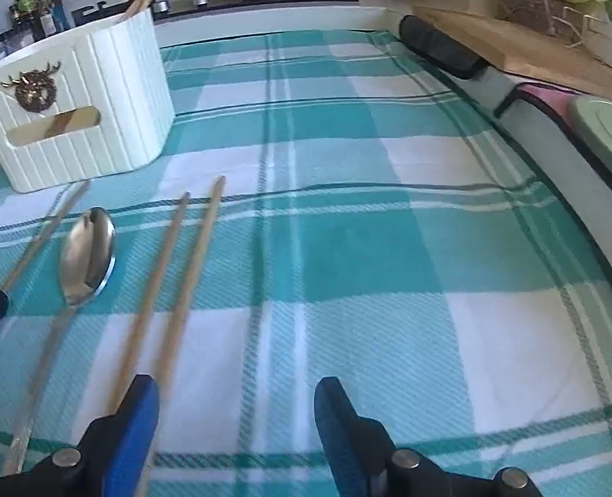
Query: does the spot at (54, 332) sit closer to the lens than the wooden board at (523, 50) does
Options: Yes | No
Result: Yes
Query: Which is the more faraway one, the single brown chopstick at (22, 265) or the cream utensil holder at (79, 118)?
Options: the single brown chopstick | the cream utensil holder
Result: the cream utensil holder
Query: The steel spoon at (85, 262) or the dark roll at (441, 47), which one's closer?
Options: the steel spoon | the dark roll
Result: the steel spoon
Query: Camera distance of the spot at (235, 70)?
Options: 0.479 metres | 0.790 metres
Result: 0.479 metres
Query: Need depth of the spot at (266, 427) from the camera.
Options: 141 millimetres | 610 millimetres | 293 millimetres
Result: 141 millimetres
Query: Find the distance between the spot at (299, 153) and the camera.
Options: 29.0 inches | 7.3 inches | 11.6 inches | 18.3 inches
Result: 11.6 inches
